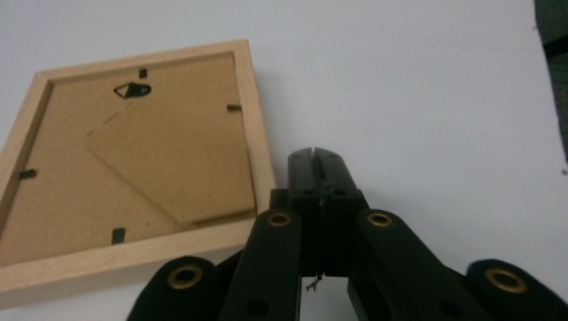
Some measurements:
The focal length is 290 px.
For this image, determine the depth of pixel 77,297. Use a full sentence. In this image, the depth of pixel 77,297 is roughly 126 mm.
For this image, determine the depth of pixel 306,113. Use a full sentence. In this image, the depth of pixel 306,113 is roughly 178 mm.
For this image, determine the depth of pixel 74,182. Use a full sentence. In this image, the depth of pixel 74,182 is roughly 125 mm.
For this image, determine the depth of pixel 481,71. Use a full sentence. In this image, the depth of pixel 481,71 is roughly 192 mm.
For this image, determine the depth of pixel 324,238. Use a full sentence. In this image, the depth of pixel 324,238 is roughly 78 mm.
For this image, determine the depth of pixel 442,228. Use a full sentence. In this image, the depth of pixel 442,228 is roughly 137 mm.
